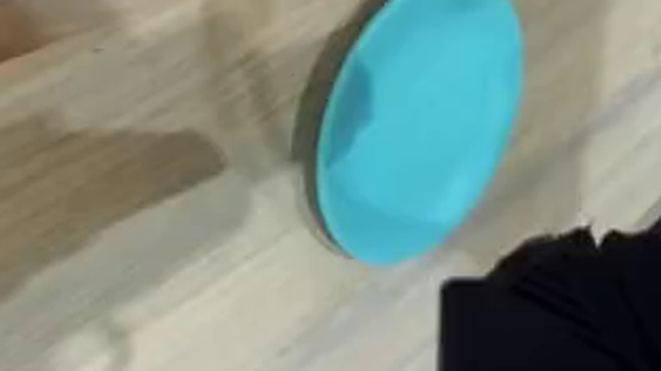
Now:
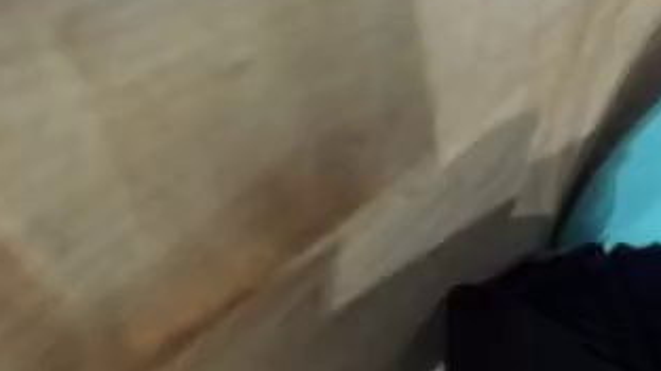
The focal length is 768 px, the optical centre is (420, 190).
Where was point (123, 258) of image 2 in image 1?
out of view
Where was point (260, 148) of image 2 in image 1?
out of view
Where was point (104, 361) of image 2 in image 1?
out of view
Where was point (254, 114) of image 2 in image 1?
out of view
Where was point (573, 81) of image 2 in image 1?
[262, 9]
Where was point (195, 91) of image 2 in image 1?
out of view
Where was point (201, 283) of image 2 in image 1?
out of view
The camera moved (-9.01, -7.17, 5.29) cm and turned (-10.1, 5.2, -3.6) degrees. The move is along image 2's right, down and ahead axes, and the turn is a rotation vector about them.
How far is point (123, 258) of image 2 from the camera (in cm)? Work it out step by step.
In image 1: out of view, so can't triangulate
Depth by eye ≈ 7.3 cm
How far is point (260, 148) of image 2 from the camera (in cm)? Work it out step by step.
In image 1: out of view, so can't triangulate
Depth by eye ≈ 8.2 cm
